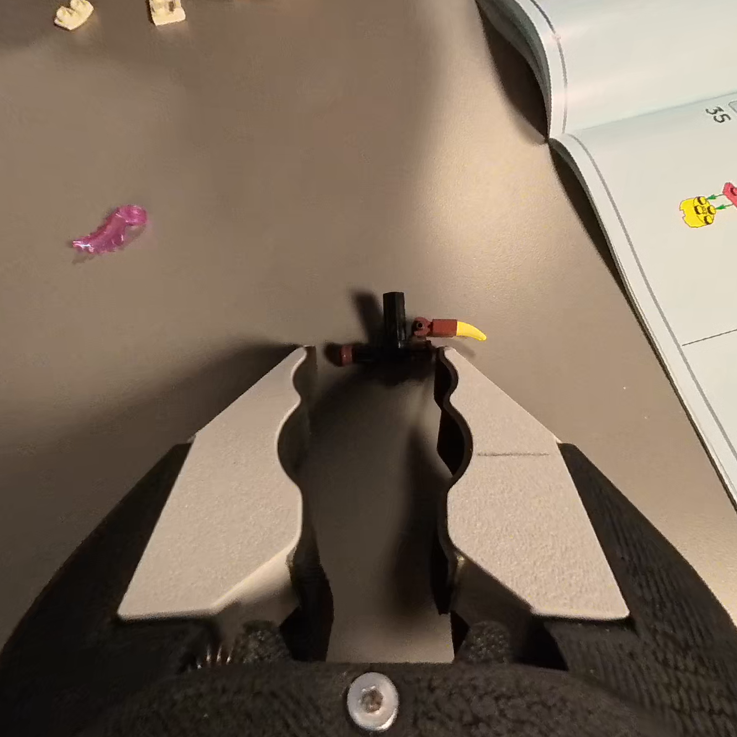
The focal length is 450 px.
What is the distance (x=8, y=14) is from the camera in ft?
0.71

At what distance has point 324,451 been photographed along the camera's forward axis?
0.472ft

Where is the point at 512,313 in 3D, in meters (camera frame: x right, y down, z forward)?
(0.052, -0.019, 0.160)

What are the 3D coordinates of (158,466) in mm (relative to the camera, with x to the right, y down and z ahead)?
(-42, 20, 88)

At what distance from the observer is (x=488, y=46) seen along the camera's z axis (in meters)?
0.21

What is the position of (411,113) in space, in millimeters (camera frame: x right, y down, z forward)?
(18, -106, 193)

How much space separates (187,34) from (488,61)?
13.5 cm

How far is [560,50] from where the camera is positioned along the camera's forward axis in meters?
0.18

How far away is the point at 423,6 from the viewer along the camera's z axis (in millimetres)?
215

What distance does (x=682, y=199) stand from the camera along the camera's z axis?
0.17 metres

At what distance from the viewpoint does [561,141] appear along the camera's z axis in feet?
0.59

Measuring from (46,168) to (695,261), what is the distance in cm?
25.3

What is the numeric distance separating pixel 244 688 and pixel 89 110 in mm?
230

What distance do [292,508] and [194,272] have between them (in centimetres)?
11.9

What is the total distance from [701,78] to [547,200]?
85mm

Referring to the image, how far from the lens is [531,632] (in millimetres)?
61

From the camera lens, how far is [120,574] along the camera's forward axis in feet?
0.22
